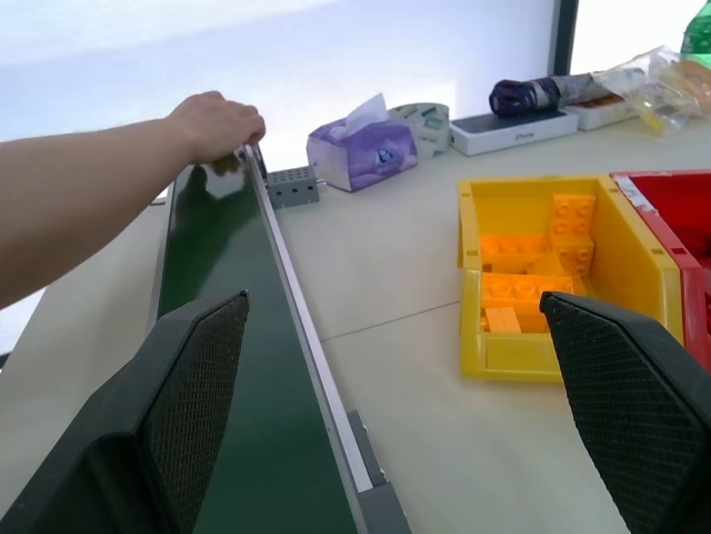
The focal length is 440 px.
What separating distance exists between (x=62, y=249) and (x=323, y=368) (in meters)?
0.20

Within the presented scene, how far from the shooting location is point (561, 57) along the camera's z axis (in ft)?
3.01

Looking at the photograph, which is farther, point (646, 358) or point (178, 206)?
point (178, 206)

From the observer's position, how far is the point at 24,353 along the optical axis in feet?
1.26

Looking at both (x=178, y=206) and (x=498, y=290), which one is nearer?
(x=498, y=290)

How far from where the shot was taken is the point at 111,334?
0.39 meters

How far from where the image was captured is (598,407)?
0.08 m

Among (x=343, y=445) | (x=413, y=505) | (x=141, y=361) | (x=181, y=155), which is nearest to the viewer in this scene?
(x=141, y=361)

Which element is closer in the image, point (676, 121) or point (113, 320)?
point (113, 320)

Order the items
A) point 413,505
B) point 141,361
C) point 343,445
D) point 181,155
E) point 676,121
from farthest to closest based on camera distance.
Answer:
point 676,121
point 181,155
point 413,505
point 343,445
point 141,361

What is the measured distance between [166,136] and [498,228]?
0.30 m

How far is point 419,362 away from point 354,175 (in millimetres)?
311

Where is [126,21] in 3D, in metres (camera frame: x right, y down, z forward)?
(-0.356, -0.382, 0.675)

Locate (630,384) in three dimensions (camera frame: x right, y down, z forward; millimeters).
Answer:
(45, 19, 71)

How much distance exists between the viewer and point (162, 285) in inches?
11.84

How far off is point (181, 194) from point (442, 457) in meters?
0.35

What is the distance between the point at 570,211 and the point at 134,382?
1.174 feet

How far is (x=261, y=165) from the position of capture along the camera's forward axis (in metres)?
0.56

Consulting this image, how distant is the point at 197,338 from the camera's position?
2.89 inches

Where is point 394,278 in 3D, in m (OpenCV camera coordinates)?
(0.036, 0.010, 0.399)

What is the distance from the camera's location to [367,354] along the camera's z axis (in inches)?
12.70

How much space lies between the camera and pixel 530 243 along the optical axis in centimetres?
37.4
